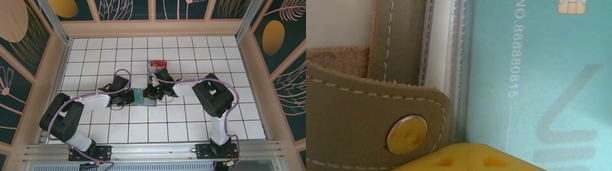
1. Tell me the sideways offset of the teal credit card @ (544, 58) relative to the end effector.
Right: 2.1 centimetres.
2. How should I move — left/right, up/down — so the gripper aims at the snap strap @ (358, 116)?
Left: 2.3 centimetres, up: 2.5 centimetres.
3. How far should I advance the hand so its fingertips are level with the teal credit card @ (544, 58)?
1.4 centimetres.
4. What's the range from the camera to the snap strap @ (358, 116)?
7.2 centimetres.
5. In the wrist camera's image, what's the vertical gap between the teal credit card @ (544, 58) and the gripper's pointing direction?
Up: 2.3 centimetres.
